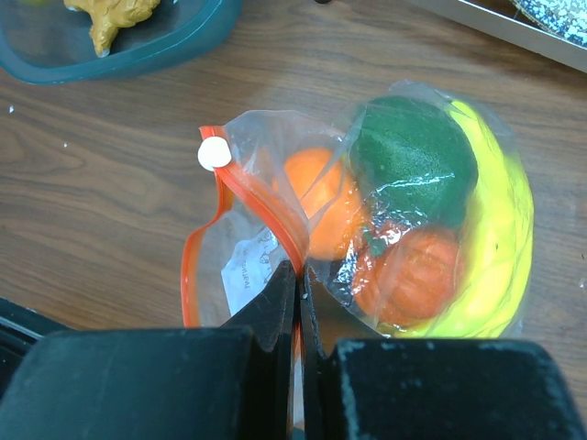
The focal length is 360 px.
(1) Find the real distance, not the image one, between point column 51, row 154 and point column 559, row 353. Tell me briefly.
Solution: Around 20.8 in, point to point.
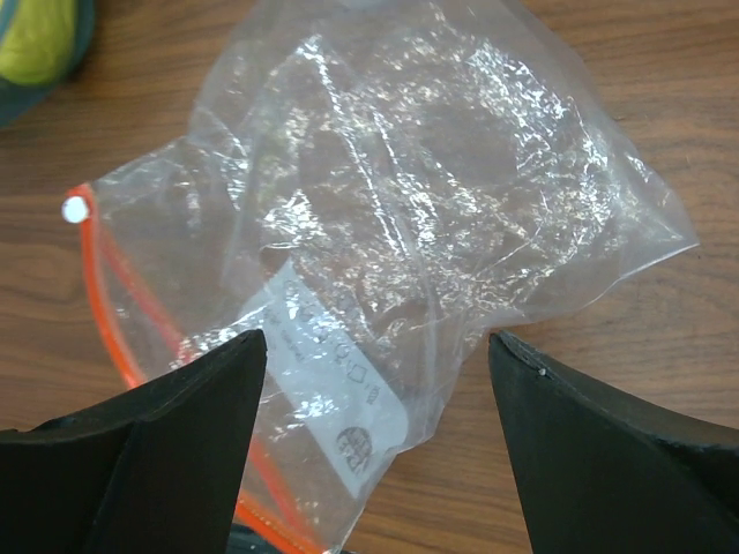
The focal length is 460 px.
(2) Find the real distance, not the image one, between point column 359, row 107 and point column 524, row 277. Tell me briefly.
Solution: Around 5.4 in, point to point.
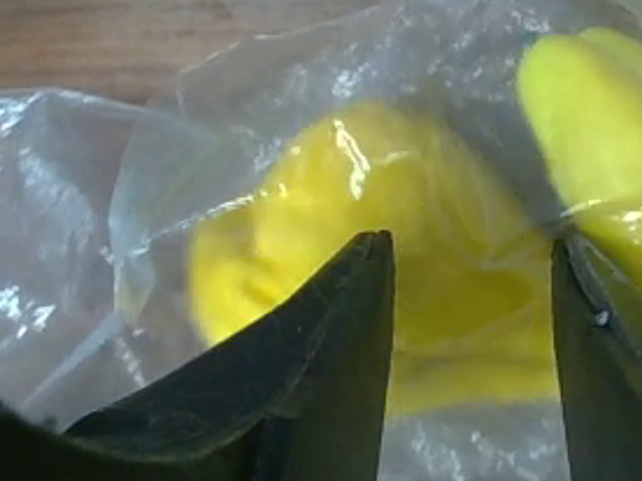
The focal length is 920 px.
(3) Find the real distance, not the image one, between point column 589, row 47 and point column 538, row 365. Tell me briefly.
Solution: Around 2.5 in, point to point.
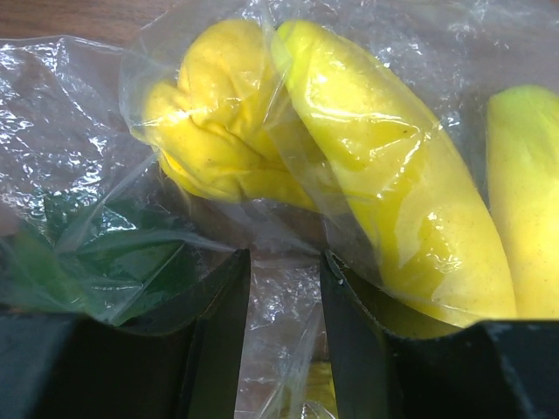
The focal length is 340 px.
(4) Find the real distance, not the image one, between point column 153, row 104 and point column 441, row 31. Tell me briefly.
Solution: Around 4.3 in, point to point.
